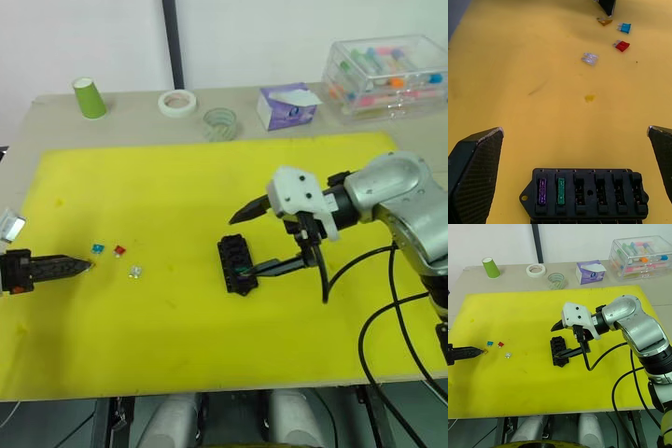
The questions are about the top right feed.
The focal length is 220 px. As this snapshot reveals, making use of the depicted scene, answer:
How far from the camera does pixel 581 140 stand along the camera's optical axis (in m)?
0.23

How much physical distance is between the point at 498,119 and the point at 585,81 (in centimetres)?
11.5

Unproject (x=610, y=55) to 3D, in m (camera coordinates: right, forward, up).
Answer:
(0.069, 0.299, 0.077)

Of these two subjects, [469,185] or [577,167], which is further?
[577,167]

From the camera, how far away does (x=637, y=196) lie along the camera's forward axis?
17.3 centimetres

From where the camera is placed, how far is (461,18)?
31.1 cm

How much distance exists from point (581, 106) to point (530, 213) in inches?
4.98

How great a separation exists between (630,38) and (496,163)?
0.965 feet

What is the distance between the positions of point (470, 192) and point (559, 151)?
0.15m

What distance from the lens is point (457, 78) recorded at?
25.3cm

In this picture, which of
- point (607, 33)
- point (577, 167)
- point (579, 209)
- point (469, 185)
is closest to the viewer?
point (469, 185)

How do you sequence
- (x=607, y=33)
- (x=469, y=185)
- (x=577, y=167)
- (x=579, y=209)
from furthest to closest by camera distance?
(x=607, y=33) > (x=577, y=167) > (x=579, y=209) > (x=469, y=185)

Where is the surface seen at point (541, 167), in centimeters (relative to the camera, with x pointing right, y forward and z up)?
(-1.8, 20.9, -5.4)

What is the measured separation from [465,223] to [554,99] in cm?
19.3

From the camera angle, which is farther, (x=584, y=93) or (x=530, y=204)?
(x=584, y=93)

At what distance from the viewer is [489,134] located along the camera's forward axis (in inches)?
3.45

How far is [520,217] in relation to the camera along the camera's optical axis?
0.609 ft

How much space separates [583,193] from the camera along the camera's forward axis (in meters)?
0.17

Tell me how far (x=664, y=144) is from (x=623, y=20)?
30.3cm

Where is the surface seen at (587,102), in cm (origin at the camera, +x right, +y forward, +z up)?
(3.2, 25.2, 1.1)

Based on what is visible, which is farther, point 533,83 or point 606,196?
point 533,83

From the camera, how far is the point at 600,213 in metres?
0.16

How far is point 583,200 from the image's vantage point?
16.9cm
